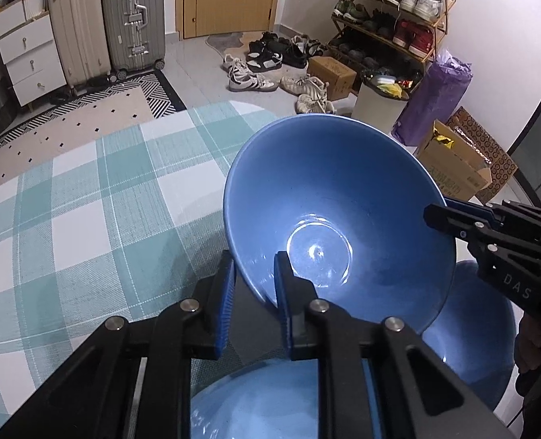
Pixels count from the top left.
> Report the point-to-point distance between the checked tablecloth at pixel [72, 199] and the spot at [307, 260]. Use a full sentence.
The segment joining the checked tablecloth at pixel [72, 199] and the spot at [307, 260] has a length of 28.7 cm.
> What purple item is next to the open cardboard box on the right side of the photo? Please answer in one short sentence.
A purple bag is next to the open cardboard box.
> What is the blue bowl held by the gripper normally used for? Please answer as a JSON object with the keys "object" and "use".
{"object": "blue bowl", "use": "holding food"}
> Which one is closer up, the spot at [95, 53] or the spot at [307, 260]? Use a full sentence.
For the spot at [95, 53] versus the spot at [307, 260], closer to the camera is the spot at [307, 260].
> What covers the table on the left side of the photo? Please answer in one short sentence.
The table is covered with a checked cloth in pale green-blue and white.
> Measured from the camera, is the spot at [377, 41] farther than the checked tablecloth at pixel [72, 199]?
Yes
